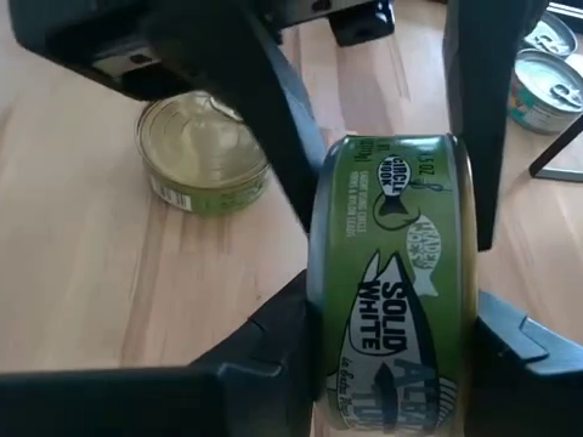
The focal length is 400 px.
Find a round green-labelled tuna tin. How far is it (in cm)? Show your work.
Pixel: (391, 278)
Edge pixels: (307, 285), (475, 285)
Size in pixels = 475 - 307 = 168 px
Physical size ≈ 3.4 cm
Depth = focal length × physical size / size in pixels = 400 × 3.4 / 168 = 8.1 cm
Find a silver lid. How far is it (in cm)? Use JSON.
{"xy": [548, 77], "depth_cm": 37.9}
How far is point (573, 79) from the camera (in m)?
0.389
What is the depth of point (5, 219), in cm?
21.8
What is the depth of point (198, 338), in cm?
21.2
